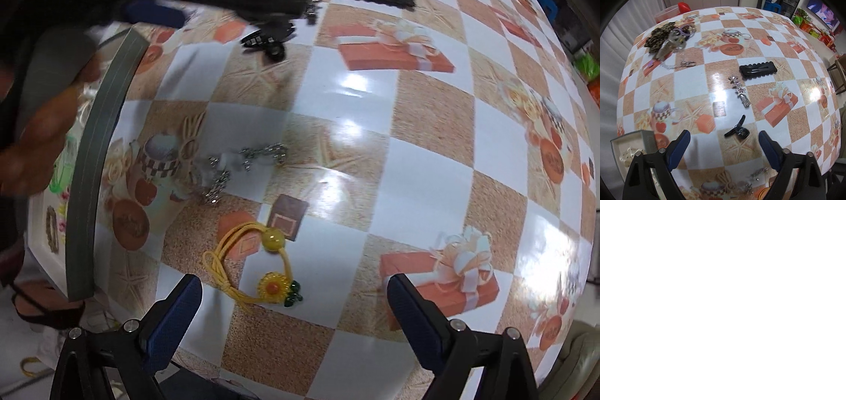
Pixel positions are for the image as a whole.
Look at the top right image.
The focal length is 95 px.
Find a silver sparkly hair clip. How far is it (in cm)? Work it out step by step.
Location: (739, 90)
Edges: (732, 75), (748, 106)
Size in the image = sqrt((748 - 732)**2 + (106 - 75)**2) = 35 px
Physical size ~ 6.2 cm
Distance from the camera = focal length * physical size / size in the image = 95 * 6.2 / 35 = 16.8 cm
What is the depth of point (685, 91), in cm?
16.1
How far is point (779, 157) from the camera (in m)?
0.061
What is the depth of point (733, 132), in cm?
14.3
